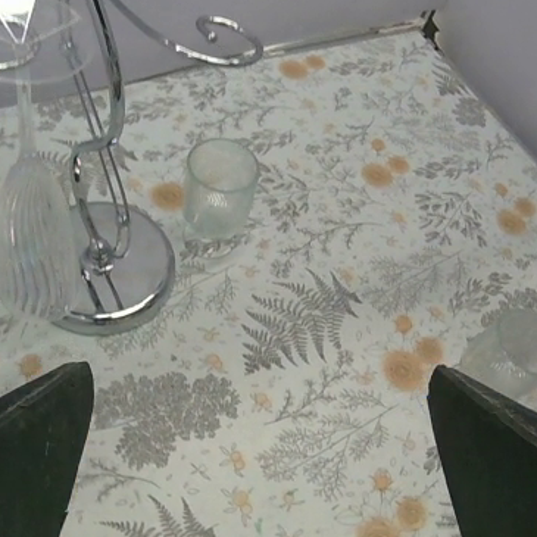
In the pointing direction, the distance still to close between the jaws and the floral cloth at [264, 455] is 149 millimetres.
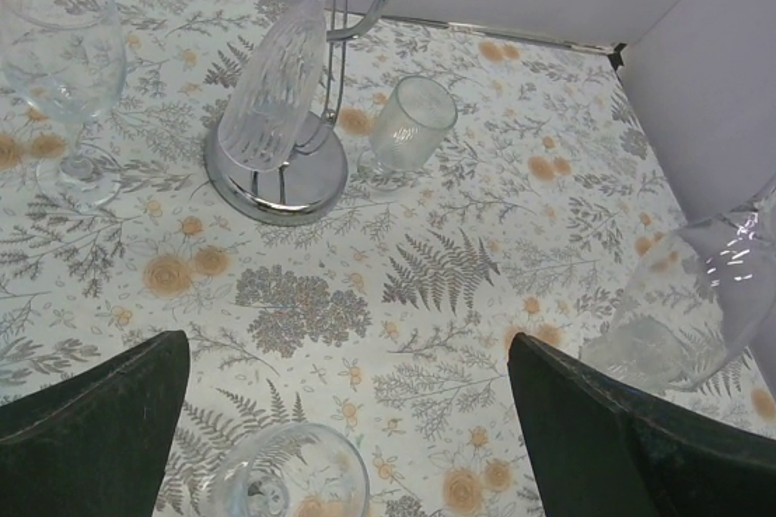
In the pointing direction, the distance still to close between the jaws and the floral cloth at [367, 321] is 229 millimetres.
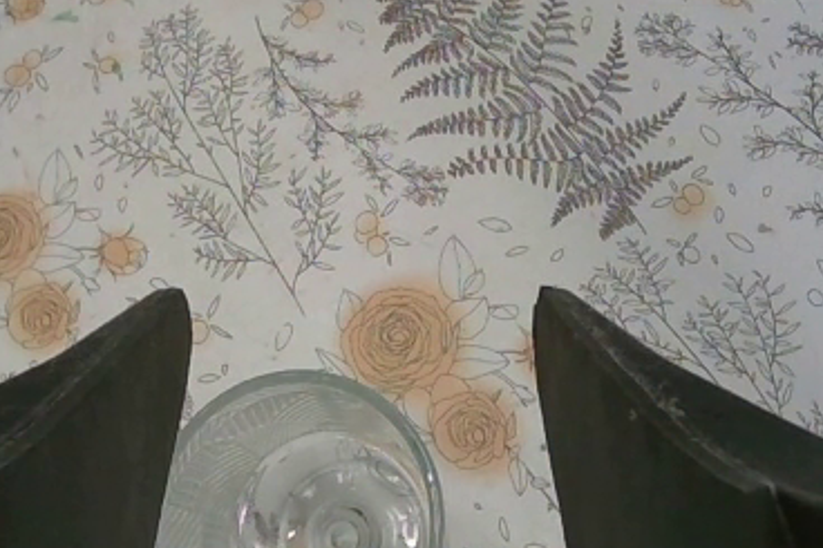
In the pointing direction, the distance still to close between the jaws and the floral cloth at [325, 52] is 209 millimetres.
